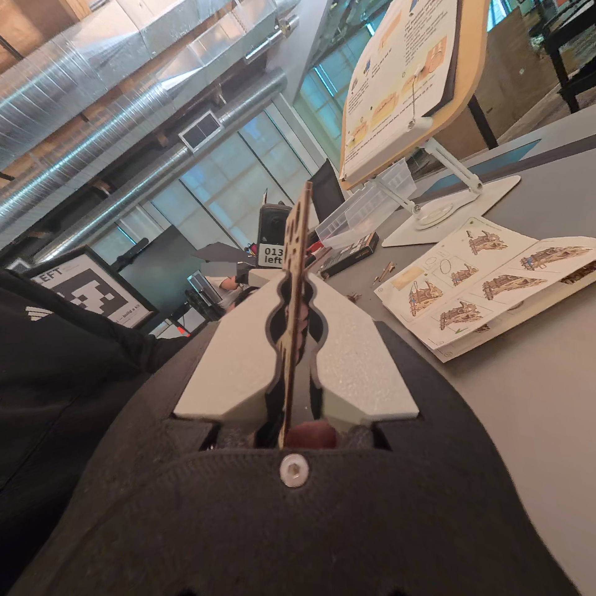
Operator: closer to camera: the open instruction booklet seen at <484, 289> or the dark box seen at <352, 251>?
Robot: The open instruction booklet
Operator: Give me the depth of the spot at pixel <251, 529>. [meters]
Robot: 0.042 metres
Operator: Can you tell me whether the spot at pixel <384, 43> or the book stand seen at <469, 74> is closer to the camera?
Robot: The book stand seen at <469, 74>
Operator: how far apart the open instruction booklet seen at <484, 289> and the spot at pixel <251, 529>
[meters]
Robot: 0.288 metres
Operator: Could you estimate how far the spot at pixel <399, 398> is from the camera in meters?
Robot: 0.068 metres
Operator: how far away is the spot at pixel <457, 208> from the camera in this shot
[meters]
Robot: 0.459 metres
